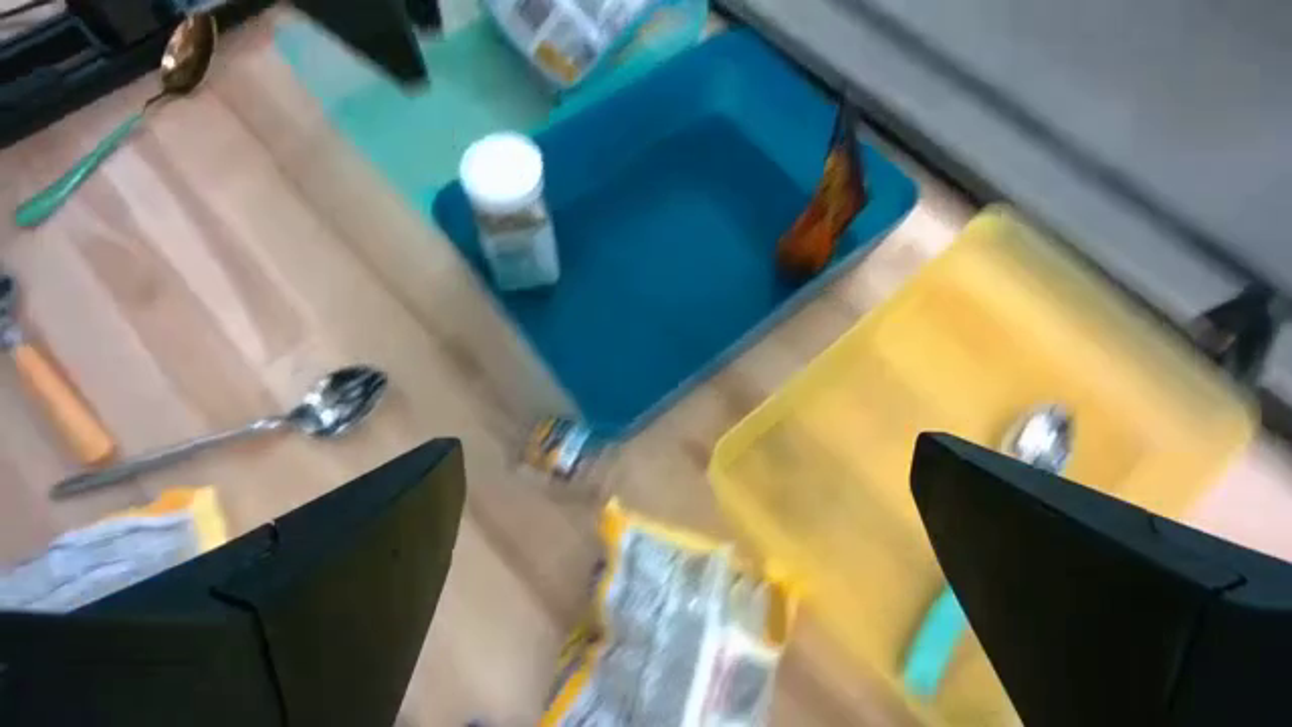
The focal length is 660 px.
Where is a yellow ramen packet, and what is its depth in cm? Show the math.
Position in the image: (671, 655)
Edges: (586, 615), (775, 670)
Span in pixels = sqrt((775 - 586)^2 + (670 - 615)^2) = 197 px
True span ≈ 9.8 cm
Distance from the camera = focal length * true span / span in pixels = 660 * 9.8 / 197 = 32.8 cm
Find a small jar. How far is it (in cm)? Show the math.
Position in the image: (499, 170)
Edges: (475, 216), (545, 205)
Span in pixels = sqrt((545 - 475)^2 + (216 - 205)^2) = 71 px
True span ≈ 3.8 cm
Distance from the camera = focal length * true span / span in pixels = 660 * 3.8 / 71 = 35.3 cm
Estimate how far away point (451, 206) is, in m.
0.401
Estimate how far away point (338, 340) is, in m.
0.430
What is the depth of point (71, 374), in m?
0.415
